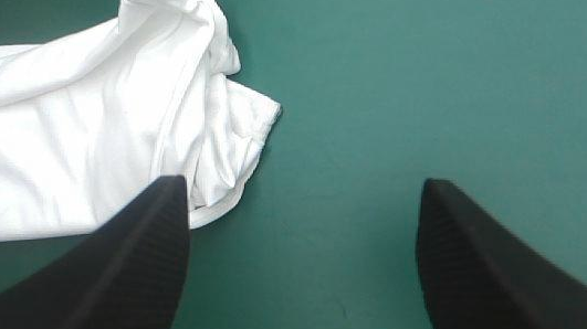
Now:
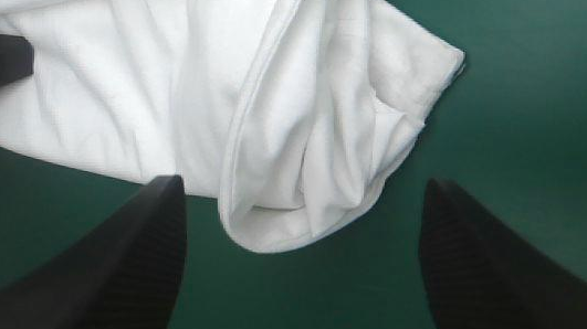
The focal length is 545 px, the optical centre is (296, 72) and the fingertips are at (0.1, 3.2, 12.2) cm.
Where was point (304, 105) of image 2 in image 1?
[199, 130]
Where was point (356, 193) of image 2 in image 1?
[231, 182]
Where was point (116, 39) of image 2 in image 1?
[39, 129]
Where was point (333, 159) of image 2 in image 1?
[215, 163]
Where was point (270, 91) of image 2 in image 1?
[178, 123]
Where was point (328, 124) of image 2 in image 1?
[211, 144]
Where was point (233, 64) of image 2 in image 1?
[149, 117]
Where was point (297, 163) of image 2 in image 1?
[194, 167]
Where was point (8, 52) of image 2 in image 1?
out of view
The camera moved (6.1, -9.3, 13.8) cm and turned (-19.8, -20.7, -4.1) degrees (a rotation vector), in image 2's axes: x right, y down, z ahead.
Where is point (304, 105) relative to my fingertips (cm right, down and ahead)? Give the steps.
In image 1: (199, 130)
Lens distortion: small
Corrected for the turn = (199, 130) rotated by (19.8, 20.7, 4.1) degrees = (403, -63)
Disparity in y = -63 - 105 = -168 px
Pixels from centre = -63 - 72 = -135 px
Depth = (focal length * move down - pixels from centre * move ahead) / disparity = (545 * (-9.3) - (-135) * 13.8) / (-168) = (-5068.5 - (-1863)) / (-168) = -3205.5 / (-168) = 19.1 cm
Right of the camera = (x - centre x) * depth / focal length = (304 - 296) * 19.1 / 545 = 0.3 cm
Down from the camera = (y - centre y) * depth / focal length = (105 - 72) * 19.1 / 545 = 1.2 cm
From the fingertips = (right, down, depth) - fingertips = (0.3, 1.2, 19.1) - (0.1, 3.2, 12.2) = (0.2, -2.0, 6.9) cm
If I closed now, would that point be between the fingertips? no
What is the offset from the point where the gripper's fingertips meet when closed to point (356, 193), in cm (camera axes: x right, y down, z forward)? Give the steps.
In image 1: (231, 182)
Lens distortion: small
Corrected for the turn = (231, 182) rotated by (19.8, 20.7, 4.1) degrees = (432, -8)
Disparity in y = -8 - 193 = -201 px
Pixels from centre = -8 - 72 = -80 px
Depth = (focal length * move down - pixels from centre * move ahead) / disparity = (545 * (-9.3) - (-80) * 13.8) / (-201) = (-5068.5 - (-1104)) / (-201) = -3964.5 / (-201) = 19.7 cm
Right of the camera = (x - centre x) * depth / focal length = (356 - 296) * 19.7 / 545 = 2.2 cm
Down from the camera = (y - centre y) * depth / focal length = (193 - 72) * 19.7 / 545 = 4.4 cm
From the fingertips = (right, down, depth) - fingertips = (2.2, 4.4, 19.7) - (0.1, 3.2, 12.2) = (2.1, 1.2, 7.5) cm
If I closed now, would that point be between the fingertips? no
